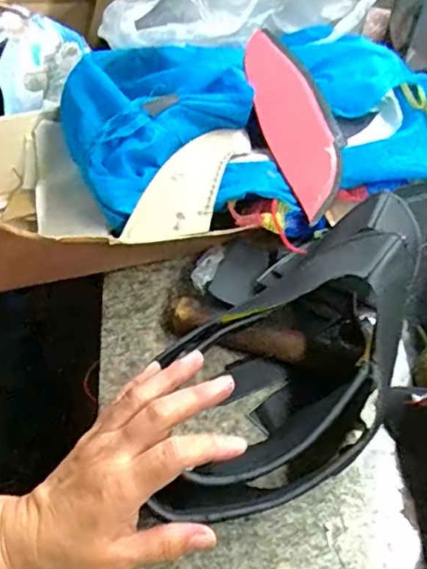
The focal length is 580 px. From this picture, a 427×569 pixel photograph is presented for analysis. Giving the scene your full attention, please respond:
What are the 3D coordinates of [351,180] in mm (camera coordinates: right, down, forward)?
(123, -92, 533)

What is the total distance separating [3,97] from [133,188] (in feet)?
0.901

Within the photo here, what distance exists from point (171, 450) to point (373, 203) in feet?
0.902

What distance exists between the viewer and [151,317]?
1.752 ft

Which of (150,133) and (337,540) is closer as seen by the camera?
(337,540)

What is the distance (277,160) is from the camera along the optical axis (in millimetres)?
537

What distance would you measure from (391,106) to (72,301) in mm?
428

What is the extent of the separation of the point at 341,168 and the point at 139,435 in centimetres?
31.8

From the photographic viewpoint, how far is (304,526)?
439mm

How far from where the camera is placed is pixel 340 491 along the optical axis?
456 mm

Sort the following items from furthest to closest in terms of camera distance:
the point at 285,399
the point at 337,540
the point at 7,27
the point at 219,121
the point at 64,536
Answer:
the point at 7,27
the point at 219,121
the point at 285,399
the point at 337,540
the point at 64,536

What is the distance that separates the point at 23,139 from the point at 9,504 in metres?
0.394

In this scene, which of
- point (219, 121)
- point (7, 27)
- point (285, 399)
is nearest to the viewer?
point (285, 399)

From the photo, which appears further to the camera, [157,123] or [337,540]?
[157,123]

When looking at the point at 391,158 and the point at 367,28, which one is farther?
the point at 367,28

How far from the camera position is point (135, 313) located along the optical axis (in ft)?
1.758

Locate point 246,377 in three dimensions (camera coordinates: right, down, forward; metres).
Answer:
(0.029, 0.081, 0.501)

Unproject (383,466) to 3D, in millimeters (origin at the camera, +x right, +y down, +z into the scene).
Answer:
(139, 148, 468)

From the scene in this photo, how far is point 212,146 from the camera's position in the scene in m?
0.554

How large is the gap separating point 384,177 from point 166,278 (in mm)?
221

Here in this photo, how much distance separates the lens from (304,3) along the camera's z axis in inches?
24.69

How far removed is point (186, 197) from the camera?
1.680 feet

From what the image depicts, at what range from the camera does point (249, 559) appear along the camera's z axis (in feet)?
1.396
